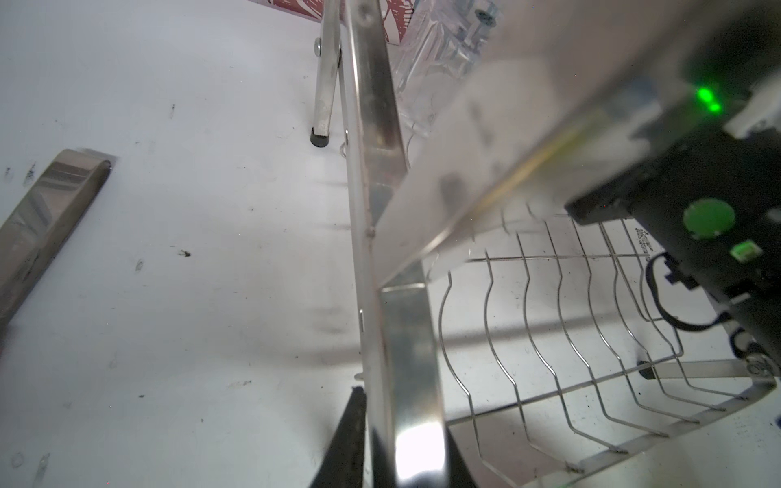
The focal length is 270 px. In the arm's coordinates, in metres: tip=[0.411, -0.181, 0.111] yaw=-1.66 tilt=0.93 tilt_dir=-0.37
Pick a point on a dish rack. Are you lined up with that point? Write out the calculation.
Dish rack: at (546, 327)
Spot straight below the gripper: (332, 383)
Gap right in the image: about 0.187 m
Gap up in the image: about 0.038 m
Image right, in the arm's axes = (cos(yaw), sin(yaw)) = (cos(-1.66), sin(-1.66)) = (-0.089, -0.996)
Image up, in the arm's axes = (-sin(yaw), cos(yaw)) = (0.996, -0.089)
Move = gap right * image right + gap up * image up = 0.187 * (-0.089, -0.996) + 0.038 * (0.996, -0.089) = (0.021, -0.190) m
New position = tip + move = (0.411, -0.181) + (0.021, -0.190) = (0.432, -0.371) m
Distance to move = sqrt(0.021^2 + (-0.190)^2) = 0.191 m
Lined up (within 0.02 m)? 0.191 >= 0.02, so no
